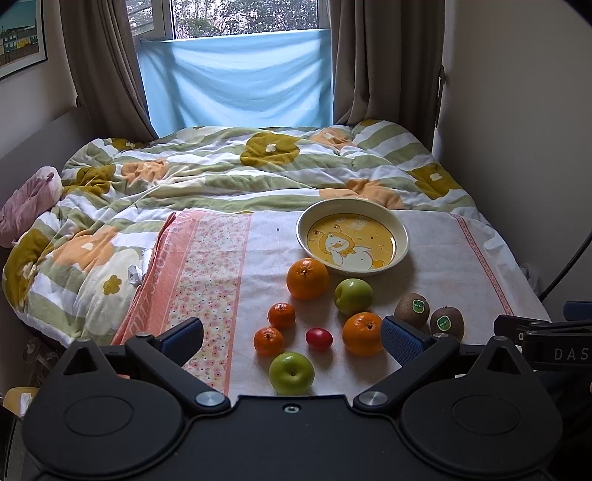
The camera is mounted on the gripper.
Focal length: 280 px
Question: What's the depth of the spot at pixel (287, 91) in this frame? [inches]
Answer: Around 56 in

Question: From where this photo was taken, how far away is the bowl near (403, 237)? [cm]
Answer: Around 46 cm

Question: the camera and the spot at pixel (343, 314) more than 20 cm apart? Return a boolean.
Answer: True

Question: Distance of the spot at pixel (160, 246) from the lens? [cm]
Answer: Around 48 cm

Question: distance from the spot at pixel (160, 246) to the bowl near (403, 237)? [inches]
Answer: Around 18 in

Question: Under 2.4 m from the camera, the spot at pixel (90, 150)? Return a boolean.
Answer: True

